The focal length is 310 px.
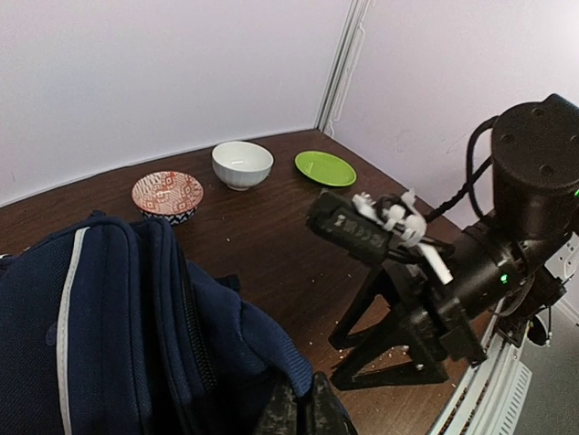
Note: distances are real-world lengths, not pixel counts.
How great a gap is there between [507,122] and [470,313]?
0.390 feet

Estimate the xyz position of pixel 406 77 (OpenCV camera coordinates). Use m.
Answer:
(0.320, -0.389, 0.746)

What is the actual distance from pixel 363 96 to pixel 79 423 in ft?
3.142

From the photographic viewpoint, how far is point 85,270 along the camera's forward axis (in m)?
0.135

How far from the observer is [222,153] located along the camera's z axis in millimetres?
592

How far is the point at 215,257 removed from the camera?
0.459 meters

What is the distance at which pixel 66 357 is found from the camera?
0.339 ft

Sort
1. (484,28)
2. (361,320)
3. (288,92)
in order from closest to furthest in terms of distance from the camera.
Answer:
1. (361,320)
2. (484,28)
3. (288,92)

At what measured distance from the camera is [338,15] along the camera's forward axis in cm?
74.8

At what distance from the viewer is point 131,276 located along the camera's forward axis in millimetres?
130

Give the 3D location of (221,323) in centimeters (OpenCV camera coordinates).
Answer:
(-2.5, 3.8, 10.5)

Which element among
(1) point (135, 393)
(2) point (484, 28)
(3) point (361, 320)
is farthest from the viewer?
(2) point (484, 28)

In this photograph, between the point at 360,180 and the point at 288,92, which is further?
the point at 288,92

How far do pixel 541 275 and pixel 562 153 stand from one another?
46.3 cm

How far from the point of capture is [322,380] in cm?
8.2

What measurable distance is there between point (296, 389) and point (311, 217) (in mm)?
109

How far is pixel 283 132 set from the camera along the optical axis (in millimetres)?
917

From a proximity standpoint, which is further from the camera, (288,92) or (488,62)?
(288,92)

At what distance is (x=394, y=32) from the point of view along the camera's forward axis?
71.8 cm

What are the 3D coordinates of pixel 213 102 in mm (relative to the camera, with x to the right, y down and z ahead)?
(-181, -271, 679)

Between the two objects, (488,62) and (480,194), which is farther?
(480,194)

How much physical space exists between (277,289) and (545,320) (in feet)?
1.977

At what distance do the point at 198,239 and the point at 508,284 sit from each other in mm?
430
